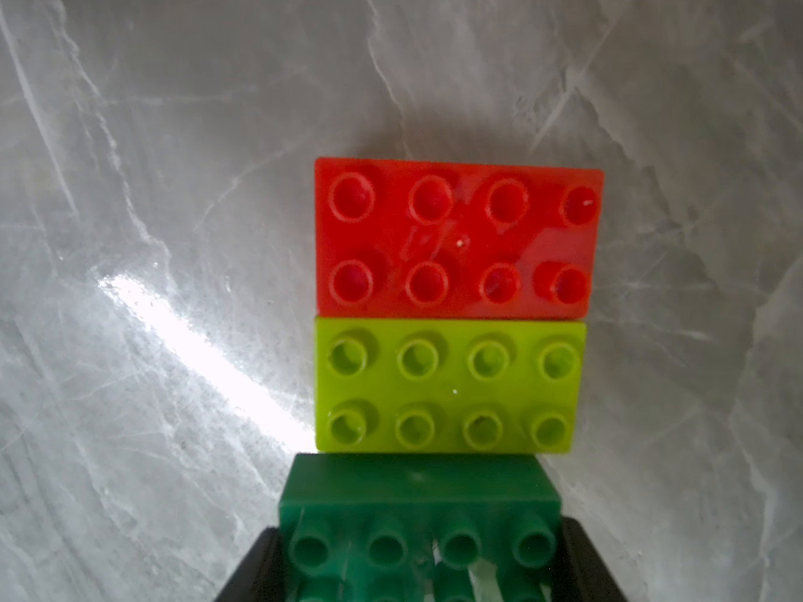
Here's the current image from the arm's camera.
How should I move — left/right, up/down — so the gripper aims at the lime brick seen at x=422, y=385? Round it.

1 cm to the right and 3 cm up.

How far would the fingers have to move in a straight line to touch the dark green lego brick seen at x=411, y=536? Round it.

1 cm.

